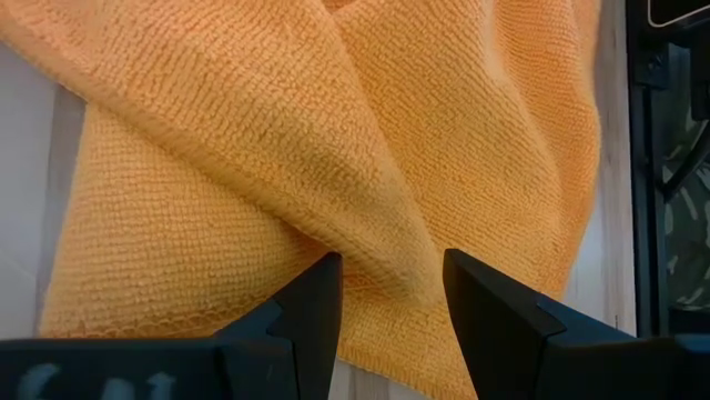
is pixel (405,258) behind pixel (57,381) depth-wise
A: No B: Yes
B

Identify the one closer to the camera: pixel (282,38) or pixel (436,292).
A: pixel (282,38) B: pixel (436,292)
A

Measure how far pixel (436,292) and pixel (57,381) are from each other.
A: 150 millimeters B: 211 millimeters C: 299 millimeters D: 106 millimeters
D

